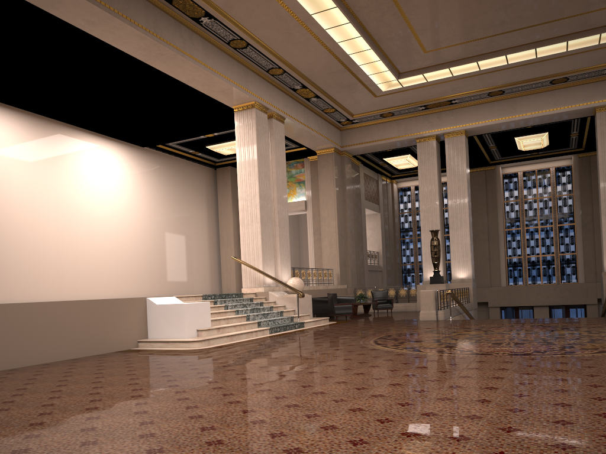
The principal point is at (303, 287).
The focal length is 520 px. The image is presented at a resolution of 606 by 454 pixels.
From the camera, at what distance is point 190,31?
12.1 metres

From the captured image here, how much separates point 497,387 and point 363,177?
62.4ft

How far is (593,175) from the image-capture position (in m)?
22.6

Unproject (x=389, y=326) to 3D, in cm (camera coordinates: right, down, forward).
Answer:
(204, 95, 1237)

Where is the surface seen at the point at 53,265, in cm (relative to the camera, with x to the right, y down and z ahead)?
(-724, -61, 1514)

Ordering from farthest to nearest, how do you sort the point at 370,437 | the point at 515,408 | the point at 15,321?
the point at 15,321 → the point at 515,408 → the point at 370,437

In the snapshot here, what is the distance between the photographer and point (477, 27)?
1327 cm

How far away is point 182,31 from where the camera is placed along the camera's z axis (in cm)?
1180

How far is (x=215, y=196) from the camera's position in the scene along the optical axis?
22512 millimetres

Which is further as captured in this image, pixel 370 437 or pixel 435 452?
pixel 370 437

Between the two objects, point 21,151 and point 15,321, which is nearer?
point 15,321

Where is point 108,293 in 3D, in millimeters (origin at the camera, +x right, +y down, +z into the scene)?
(-6327, 218, 16916)

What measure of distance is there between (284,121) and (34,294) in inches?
352

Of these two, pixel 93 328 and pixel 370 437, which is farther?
pixel 93 328

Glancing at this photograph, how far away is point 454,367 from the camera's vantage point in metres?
5.90

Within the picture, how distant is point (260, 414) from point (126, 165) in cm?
1586

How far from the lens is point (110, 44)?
11033 millimetres

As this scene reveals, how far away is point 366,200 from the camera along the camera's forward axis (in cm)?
2329

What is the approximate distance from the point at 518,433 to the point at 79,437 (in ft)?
9.60

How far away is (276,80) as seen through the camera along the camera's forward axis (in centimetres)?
1550

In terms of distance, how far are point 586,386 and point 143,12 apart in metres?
10.6

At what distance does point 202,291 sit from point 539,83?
14.3m

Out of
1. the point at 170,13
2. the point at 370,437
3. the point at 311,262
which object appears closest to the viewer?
the point at 370,437
